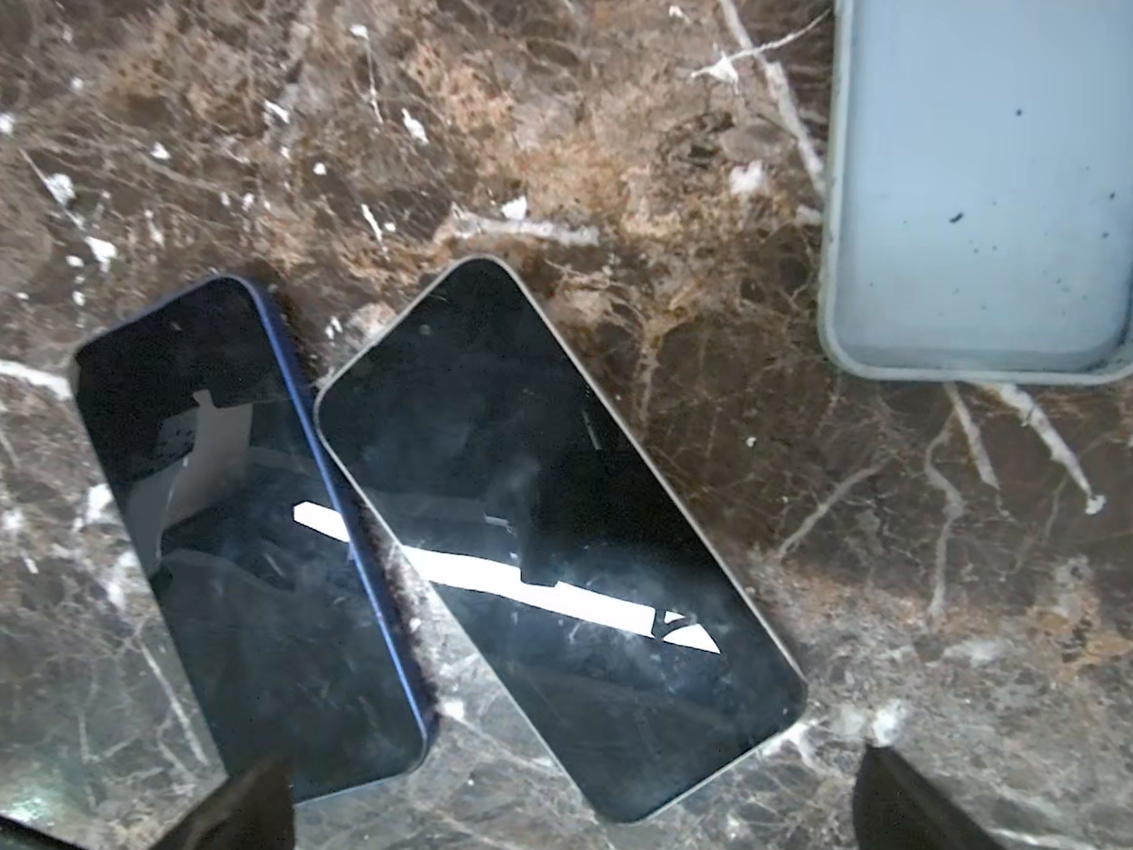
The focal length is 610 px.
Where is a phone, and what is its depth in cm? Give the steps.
Position in the image: (195, 394)
Edge pixels: (156, 304), (349, 787)
Size in pixels = sqrt((349 - 156)^2 + (787 - 304)^2) = 520 px
True size: about 14.5 cm
Depth = focal length * true size / size in pixels = 610 * 14.5 / 520 = 17.0 cm
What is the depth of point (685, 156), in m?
0.159
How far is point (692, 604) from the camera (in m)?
0.164
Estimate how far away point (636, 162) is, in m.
0.161
